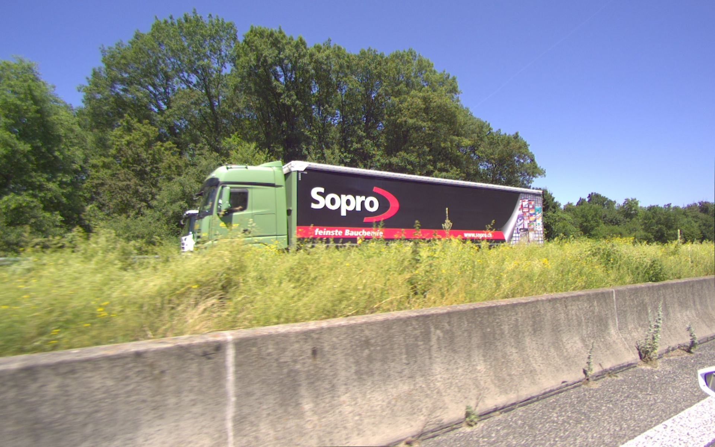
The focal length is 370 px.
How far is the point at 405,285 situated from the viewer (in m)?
3.68

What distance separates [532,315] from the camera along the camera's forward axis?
11.9 ft

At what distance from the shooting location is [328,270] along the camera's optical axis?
3876 mm

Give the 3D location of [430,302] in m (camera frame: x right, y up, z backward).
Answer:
(0.65, -0.68, -3.39)

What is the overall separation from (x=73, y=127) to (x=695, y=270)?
33369 mm

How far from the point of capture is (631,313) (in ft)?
15.3

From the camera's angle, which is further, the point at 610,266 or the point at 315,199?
the point at 315,199

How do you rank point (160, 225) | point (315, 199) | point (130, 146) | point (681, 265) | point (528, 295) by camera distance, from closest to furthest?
point (528, 295)
point (681, 265)
point (315, 199)
point (160, 225)
point (130, 146)

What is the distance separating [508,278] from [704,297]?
4.43 meters

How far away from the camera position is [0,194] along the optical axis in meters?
20.6

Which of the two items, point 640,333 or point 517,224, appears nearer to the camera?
point 640,333

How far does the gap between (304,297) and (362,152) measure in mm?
52838

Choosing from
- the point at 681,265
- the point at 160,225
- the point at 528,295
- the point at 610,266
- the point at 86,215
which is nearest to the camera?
the point at 528,295

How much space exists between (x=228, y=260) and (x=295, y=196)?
882 centimetres

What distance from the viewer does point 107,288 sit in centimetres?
314

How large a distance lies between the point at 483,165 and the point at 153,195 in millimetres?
51161

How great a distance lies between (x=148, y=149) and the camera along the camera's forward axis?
1402 inches

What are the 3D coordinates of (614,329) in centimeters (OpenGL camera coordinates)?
(303, -118, -437)

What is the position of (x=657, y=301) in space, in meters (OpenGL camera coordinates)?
(4.06, -0.99, -5.01)

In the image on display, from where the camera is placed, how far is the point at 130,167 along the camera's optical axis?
29.5 m

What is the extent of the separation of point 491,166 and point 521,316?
63.9 m

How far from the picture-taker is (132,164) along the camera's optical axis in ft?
94.9

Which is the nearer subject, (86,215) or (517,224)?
(517,224)
